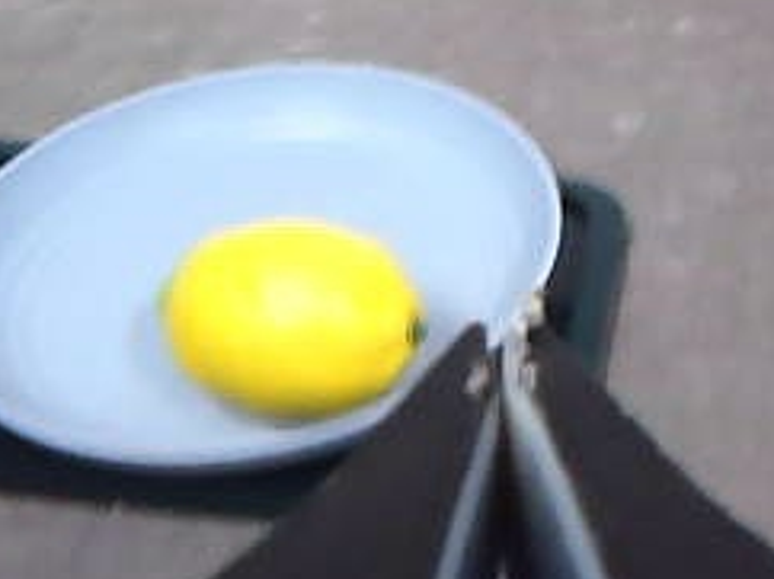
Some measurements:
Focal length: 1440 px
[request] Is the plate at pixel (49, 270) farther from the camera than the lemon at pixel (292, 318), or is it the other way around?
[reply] The plate.
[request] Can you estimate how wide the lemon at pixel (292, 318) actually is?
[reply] 0.073 m.
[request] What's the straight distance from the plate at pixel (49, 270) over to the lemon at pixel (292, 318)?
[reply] 0.124 m.
